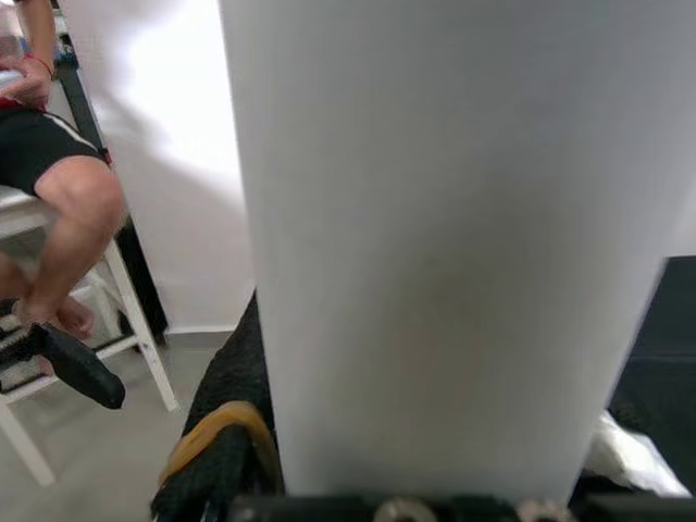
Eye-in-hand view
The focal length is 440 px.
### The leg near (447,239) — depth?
I'd say 46 millimetres.

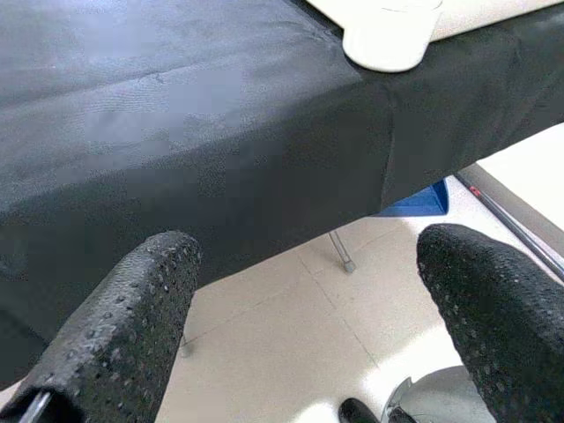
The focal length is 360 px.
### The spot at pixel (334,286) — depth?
I'd say 942 millimetres.

